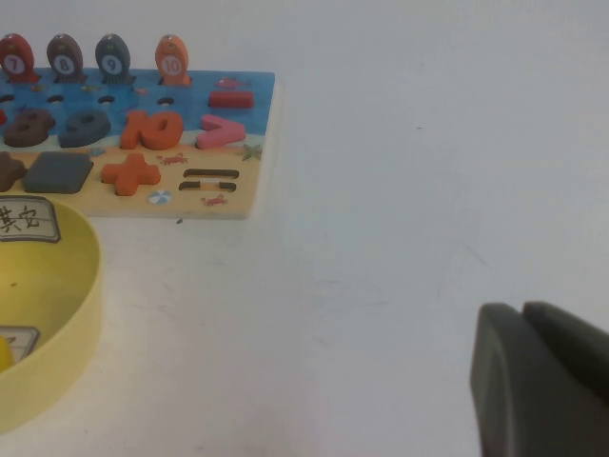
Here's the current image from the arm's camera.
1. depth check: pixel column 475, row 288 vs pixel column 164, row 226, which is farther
Pixel column 164, row 226.
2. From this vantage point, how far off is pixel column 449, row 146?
15.7 in.
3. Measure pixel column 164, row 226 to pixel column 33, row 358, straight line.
5.2 in.
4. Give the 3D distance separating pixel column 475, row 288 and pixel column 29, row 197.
9.2 in.
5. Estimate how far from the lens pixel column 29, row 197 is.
11.7 in.
